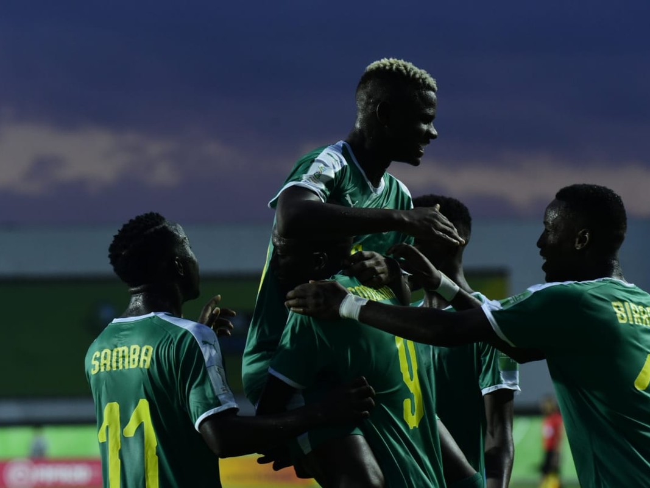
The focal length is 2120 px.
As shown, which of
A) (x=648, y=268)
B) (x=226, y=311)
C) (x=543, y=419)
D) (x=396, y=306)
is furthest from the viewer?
(x=648, y=268)

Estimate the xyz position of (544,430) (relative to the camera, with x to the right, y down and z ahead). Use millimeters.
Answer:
(3609, 3064, 34779)

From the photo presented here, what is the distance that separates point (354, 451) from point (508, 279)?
5813 centimetres

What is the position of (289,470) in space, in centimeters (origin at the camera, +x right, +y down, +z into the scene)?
(-60, 381, 3572)

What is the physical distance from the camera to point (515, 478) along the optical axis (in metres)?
36.1

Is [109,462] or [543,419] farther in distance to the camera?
[543,419]

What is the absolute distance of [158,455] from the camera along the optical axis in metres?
9.42

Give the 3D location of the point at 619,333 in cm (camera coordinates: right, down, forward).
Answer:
(131, 40, 943)

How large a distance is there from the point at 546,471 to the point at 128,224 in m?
25.3

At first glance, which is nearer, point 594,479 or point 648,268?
point 594,479

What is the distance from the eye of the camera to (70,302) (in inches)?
2823

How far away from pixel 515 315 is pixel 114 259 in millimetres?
1995

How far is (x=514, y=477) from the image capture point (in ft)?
118

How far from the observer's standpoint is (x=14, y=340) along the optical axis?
72.6 m

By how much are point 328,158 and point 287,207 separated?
719 millimetres

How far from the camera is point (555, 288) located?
9.48 metres

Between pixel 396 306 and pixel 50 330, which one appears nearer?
pixel 396 306

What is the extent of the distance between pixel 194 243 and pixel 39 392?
26.3 ft

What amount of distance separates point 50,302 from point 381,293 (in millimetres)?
62773

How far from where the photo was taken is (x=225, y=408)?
9.13m

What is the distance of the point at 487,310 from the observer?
31.4 feet

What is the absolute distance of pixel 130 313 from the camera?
995 cm

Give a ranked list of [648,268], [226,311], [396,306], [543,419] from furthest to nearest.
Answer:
[648,268], [543,419], [226,311], [396,306]
